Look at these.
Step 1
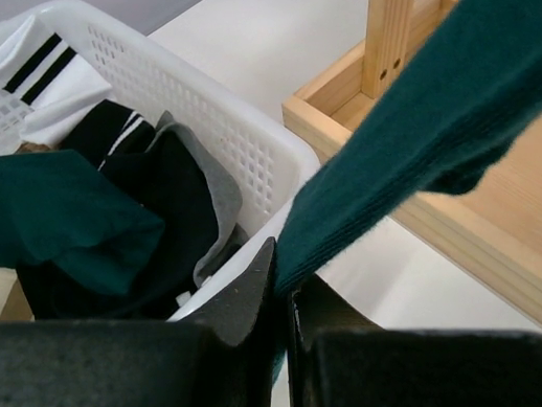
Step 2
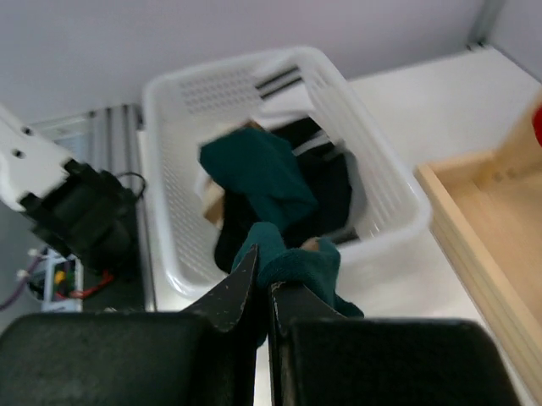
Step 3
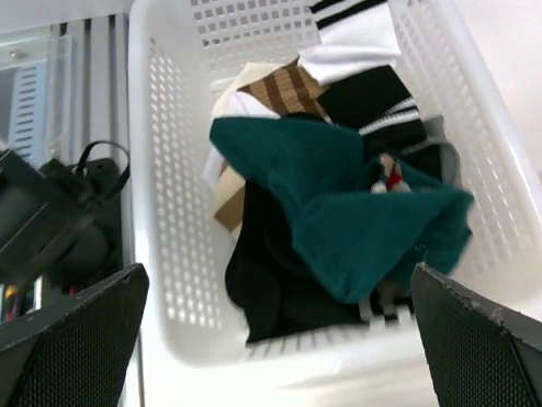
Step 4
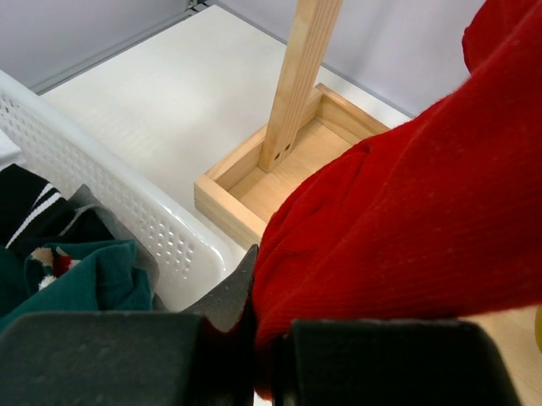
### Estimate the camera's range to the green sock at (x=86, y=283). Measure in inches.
The image puts the green sock at (x=86, y=283) at a depth of 8 inches.

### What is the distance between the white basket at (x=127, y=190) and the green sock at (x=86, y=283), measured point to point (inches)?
The estimated distance from the green sock at (x=86, y=283) to the white basket at (x=127, y=190) is 4 inches.

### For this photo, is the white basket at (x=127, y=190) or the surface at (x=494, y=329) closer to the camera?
Of the white basket at (x=127, y=190) and the surface at (x=494, y=329), the camera is closer to the white basket at (x=127, y=190).

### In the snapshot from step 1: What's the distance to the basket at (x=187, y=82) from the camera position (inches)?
The camera sees the basket at (x=187, y=82) at a depth of 12 inches.

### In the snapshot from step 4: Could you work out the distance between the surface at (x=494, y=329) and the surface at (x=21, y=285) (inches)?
The direct distance between the surface at (x=494, y=329) and the surface at (x=21, y=285) works out to 18 inches.

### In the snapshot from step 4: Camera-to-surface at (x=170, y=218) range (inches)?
The camera is separated from the surface at (x=170, y=218) by 10 inches.

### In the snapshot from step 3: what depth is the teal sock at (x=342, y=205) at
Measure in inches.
The depth of the teal sock at (x=342, y=205) is 11 inches.

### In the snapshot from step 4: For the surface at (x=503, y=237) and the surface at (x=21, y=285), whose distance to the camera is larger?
Of the surface at (x=503, y=237) and the surface at (x=21, y=285), the one sitting further away is the surface at (x=21, y=285).

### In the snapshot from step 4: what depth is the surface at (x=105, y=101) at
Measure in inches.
In camera coordinates, the surface at (x=105, y=101) has a depth of 17 inches.

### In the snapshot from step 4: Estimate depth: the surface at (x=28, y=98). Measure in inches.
The distance between the lens and the surface at (x=28, y=98) is 11 inches.

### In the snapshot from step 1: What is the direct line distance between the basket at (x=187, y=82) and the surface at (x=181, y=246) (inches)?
Measured point to point, the basket at (x=187, y=82) and the surface at (x=181, y=246) are 5 inches apart.

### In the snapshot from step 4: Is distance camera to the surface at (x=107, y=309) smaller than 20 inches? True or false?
True.

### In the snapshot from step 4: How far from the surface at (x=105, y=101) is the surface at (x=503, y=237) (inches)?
Measured point to point, the surface at (x=503, y=237) and the surface at (x=105, y=101) are 19 inches apart.

